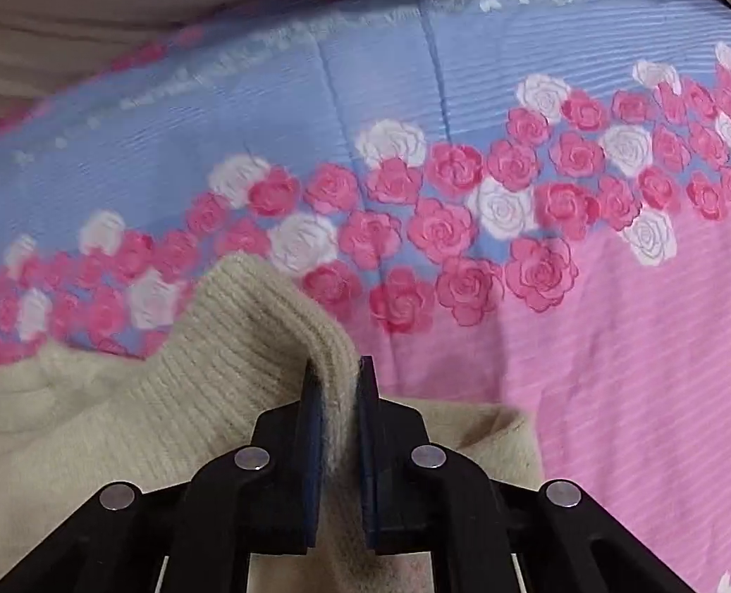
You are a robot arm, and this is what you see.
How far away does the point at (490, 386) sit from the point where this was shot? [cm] 18.5cm
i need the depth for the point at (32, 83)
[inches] 13.3in
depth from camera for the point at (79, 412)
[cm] 19.2cm
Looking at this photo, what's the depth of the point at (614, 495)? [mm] 156mm
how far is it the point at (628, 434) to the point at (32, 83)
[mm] 598mm
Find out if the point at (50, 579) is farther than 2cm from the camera Yep
